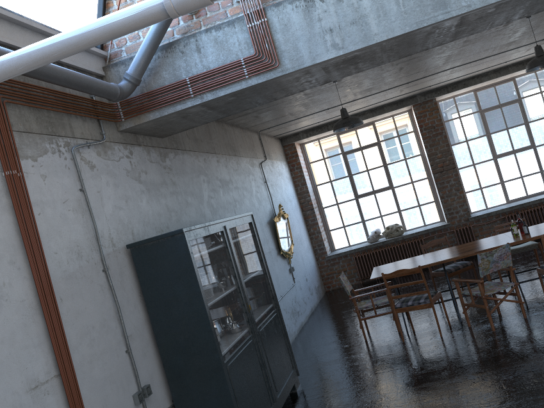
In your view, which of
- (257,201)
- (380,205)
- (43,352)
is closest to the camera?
(43,352)

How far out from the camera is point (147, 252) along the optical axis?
5160 mm

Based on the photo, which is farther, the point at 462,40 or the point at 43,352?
the point at 462,40

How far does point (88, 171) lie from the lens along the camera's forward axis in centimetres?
500

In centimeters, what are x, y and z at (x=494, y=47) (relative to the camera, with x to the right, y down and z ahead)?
(388, -274, 974)

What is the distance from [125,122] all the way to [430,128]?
902 centimetres

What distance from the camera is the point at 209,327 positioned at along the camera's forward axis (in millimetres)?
5058

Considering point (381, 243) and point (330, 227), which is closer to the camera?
point (381, 243)

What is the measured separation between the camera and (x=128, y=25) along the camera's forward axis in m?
2.25

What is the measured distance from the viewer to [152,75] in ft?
18.5

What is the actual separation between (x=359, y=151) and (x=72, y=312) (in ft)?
35.6

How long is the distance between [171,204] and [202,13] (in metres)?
2.13

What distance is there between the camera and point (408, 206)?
46.0 ft

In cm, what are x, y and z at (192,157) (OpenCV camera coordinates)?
(-106, -61, 759)

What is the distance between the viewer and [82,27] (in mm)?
2281

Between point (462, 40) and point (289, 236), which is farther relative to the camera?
point (289, 236)

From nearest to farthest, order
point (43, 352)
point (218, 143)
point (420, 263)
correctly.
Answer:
1. point (43, 352)
2. point (420, 263)
3. point (218, 143)

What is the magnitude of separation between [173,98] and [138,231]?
1.35 m

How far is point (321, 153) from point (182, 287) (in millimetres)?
9787

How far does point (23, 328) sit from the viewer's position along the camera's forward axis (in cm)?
372

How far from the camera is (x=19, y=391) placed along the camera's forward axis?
139 inches

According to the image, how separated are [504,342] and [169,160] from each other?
14.7 feet

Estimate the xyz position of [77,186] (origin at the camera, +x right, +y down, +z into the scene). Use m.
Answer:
(-1.61, -0.14, 4.78)
